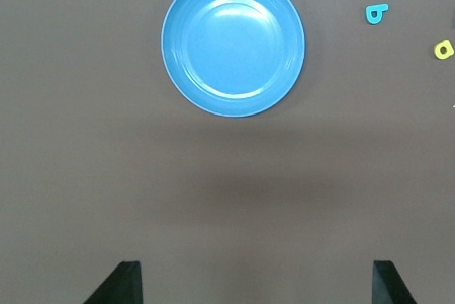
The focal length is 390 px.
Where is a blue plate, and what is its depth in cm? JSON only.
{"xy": [232, 32], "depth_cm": 55.1}
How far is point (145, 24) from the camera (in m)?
0.555
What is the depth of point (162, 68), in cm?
56.9
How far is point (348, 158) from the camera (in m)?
0.602
